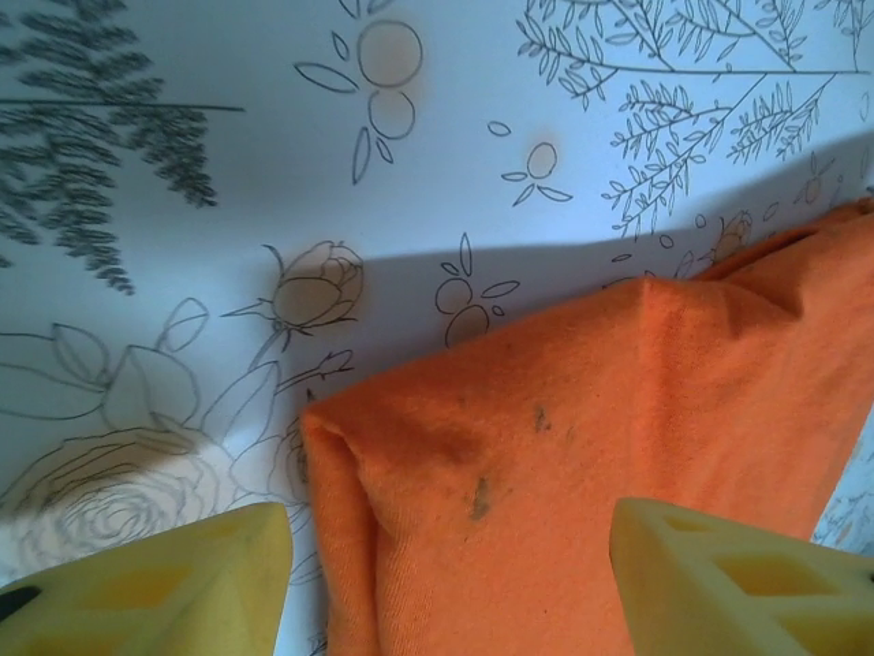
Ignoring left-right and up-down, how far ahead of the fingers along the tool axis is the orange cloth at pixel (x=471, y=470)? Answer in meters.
0.01 m

